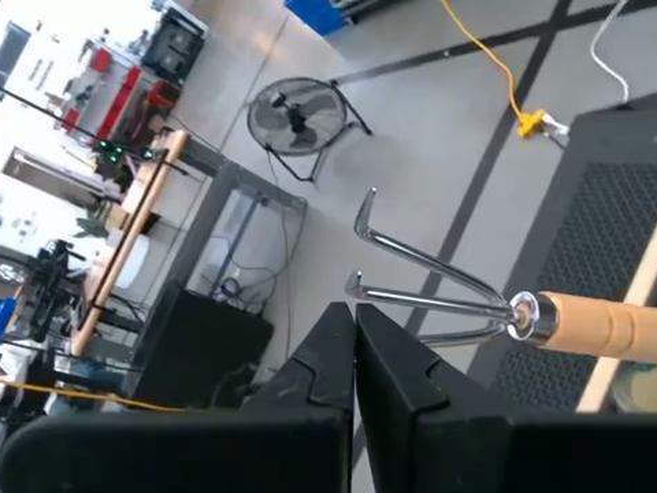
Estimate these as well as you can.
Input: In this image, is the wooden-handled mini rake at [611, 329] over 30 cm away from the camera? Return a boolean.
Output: false
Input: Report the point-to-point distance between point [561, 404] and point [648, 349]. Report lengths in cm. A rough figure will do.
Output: about 44 cm
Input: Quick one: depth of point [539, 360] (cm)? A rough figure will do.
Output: about 55 cm
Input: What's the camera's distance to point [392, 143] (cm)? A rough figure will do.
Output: about 227 cm
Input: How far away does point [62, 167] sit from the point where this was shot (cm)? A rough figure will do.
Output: about 415 cm
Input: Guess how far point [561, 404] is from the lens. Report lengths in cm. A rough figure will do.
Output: about 51 cm
